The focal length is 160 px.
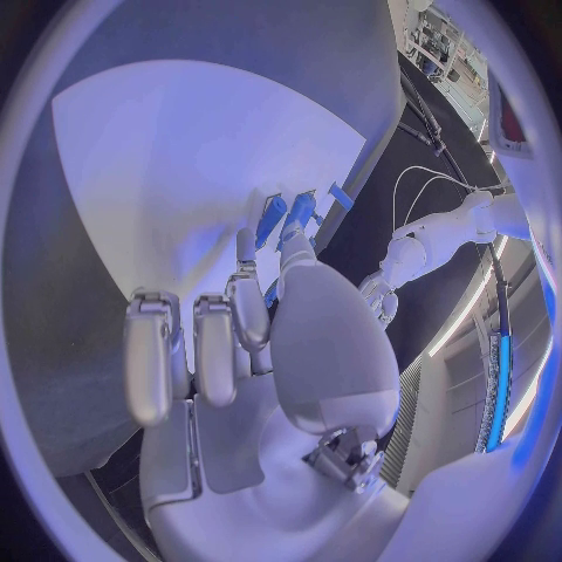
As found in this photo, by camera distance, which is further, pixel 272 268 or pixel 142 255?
pixel 272 268

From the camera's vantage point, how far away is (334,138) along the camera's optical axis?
154 millimetres

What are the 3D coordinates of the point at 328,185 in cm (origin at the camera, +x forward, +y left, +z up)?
(23.4, -8.6, 12.5)

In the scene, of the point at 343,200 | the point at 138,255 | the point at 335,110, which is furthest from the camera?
the point at 343,200

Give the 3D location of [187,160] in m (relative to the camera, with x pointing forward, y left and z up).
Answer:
(0.062, 0.044, 0.048)

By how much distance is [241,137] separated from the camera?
7.7cm

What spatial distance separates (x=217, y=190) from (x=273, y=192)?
0.200ft

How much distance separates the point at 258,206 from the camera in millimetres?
132

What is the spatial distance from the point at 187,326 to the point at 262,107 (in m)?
0.181

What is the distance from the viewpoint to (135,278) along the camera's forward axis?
0.074 m

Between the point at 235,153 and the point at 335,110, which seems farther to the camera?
the point at 335,110

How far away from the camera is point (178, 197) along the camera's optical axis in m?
0.071

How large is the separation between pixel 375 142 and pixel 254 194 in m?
0.413

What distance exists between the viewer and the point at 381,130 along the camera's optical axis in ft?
0.930

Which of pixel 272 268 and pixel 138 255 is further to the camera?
pixel 272 268

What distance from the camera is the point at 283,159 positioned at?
118 millimetres

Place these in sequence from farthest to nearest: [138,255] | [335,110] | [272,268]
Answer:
[272,268] → [335,110] → [138,255]

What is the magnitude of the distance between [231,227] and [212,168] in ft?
0.164

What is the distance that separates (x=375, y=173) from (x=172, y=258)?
2.573 feet

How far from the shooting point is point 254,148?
8.9 centimetres

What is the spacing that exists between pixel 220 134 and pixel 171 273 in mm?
81

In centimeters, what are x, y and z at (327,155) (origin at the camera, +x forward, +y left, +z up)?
(16.7, -6.4, 12.5)

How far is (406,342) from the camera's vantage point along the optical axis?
898mm
